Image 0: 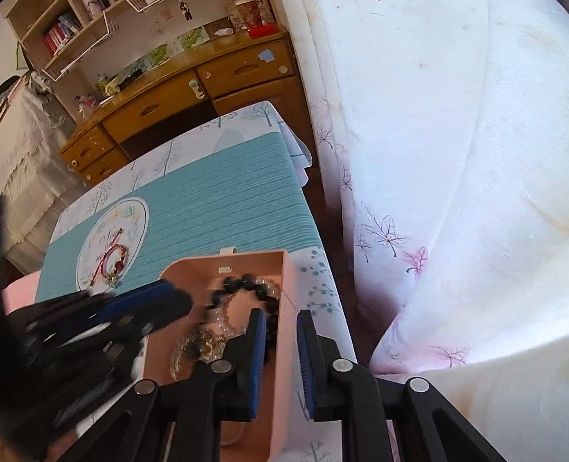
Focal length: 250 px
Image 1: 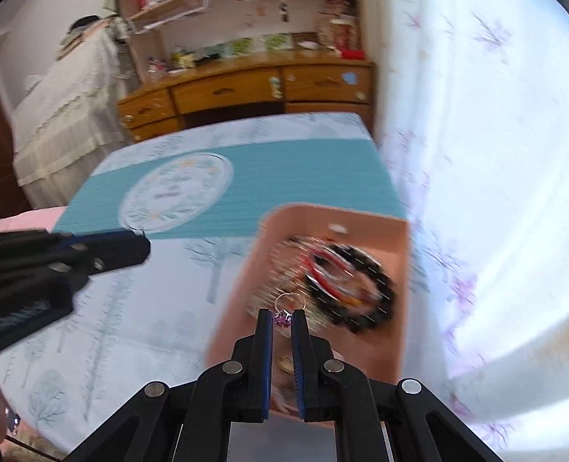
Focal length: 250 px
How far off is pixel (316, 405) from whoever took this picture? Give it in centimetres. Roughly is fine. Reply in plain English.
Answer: That's 6 cm.
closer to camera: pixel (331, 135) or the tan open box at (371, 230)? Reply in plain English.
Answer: The tan open box at (371, 230) is closer.
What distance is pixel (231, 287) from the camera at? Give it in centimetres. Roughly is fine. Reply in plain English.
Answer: Maybe 24 cm.
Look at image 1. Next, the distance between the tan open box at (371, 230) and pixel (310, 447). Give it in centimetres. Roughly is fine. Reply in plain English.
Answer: Estimated: 20 cm.
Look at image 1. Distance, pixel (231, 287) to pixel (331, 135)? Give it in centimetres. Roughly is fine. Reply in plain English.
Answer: I'd say 34 cm.
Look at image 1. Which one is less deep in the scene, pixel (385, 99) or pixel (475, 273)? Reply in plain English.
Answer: It's pixel (475, 273).
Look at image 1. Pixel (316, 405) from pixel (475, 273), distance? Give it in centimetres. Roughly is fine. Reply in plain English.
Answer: That's roughly 40 cm.
